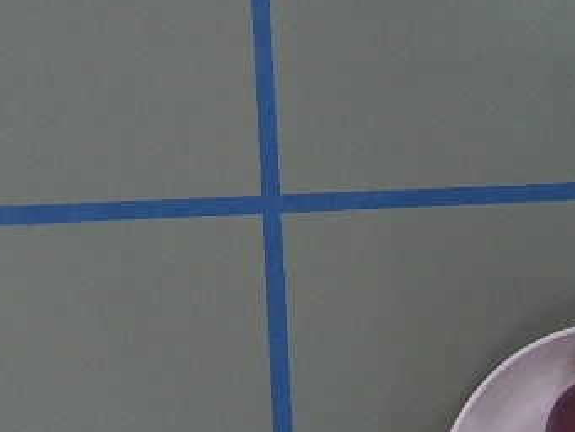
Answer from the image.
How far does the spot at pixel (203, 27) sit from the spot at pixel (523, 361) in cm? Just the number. 24
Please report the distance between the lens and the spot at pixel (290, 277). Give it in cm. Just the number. 41
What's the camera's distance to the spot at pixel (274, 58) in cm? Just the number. 42
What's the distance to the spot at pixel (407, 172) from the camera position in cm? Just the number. 41
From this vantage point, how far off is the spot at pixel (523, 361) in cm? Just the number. 39
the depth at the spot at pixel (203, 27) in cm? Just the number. 42
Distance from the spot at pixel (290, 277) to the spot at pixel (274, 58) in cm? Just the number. 12
